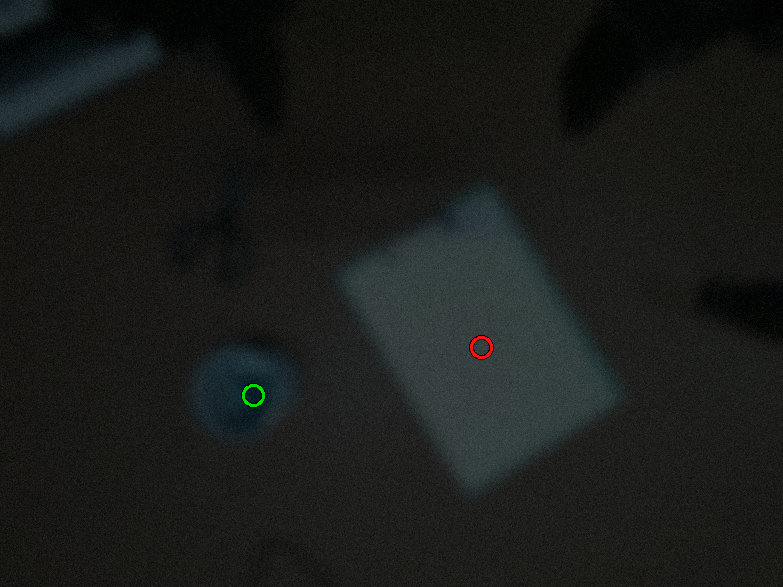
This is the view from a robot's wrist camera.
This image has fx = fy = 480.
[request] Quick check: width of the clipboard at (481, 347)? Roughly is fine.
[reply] 9 inches
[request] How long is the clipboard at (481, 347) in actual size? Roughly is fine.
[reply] 12 inches
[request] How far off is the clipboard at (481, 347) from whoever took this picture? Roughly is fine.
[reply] 22 inches
